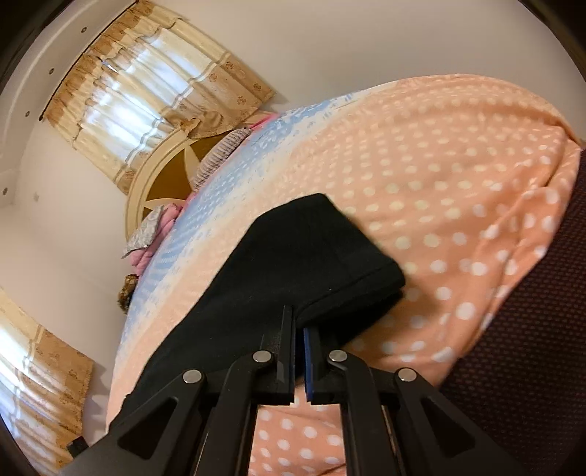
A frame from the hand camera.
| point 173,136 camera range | 1.48 m |
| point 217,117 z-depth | 1.51 m |
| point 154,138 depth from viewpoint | 1.46 m |
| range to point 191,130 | 1.49 m |
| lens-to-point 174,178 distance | 1.64 m |
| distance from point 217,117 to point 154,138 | 0.59 m |
